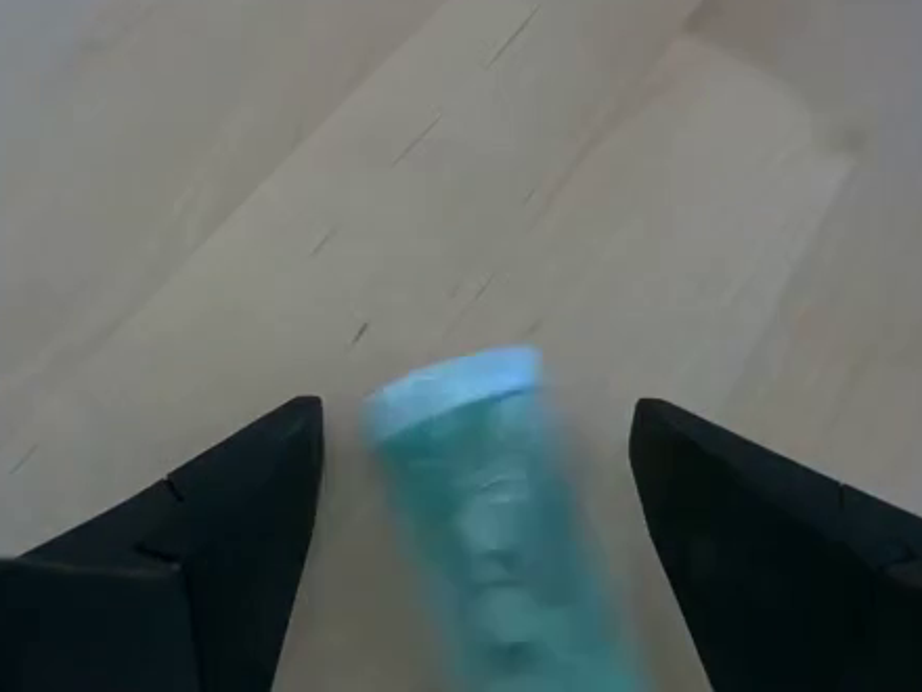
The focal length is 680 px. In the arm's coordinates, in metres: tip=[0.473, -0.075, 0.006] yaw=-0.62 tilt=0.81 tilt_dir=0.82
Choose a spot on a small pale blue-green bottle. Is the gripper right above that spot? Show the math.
Small pale blue-green bottle: pixel (462, 437)
Spot straight below the gripper: (477, 438)
Offset right in the image ~ -0.002 m
Offset up in the image ~ 0.000 m
Image right, in the arm's axes = (cos(yaw), sin(yaw)) = (cos(-0.62), sin(-0.62)) = (0.814, -0.581)
Image up, in the arm's axes = (-sin(yaw), cos(yaw)) = (0.581, 0.814)
Move = offset right * image right + offset up * image up = -0.002 * (0.814, -0.581) + 0.000 * (0.581, 0.814) = (-0.002, 0.001) m
Goal = tip + move = (0.473, -0.075) + (-0.002, 0.001) = (0.471, -0.074) m
Distance to move = sqrt((-0.002)**2 + 0.001**2) = 0.002 m
Lined up (within 0.02 m)? 0.002 < 0.02, so yes
